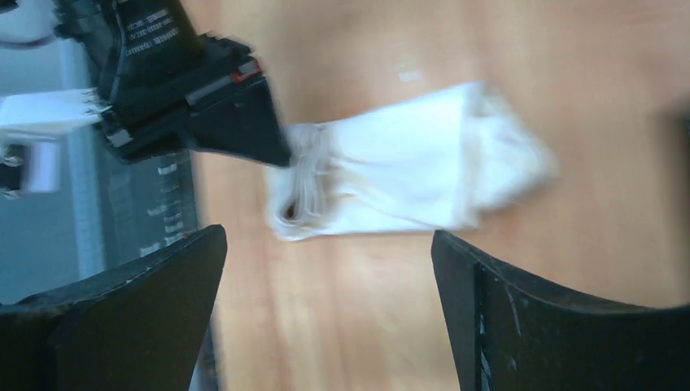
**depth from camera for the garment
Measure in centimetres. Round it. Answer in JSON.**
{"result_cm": 27}

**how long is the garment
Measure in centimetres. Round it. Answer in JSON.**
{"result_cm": 22}

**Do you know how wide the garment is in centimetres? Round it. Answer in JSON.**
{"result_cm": 10}

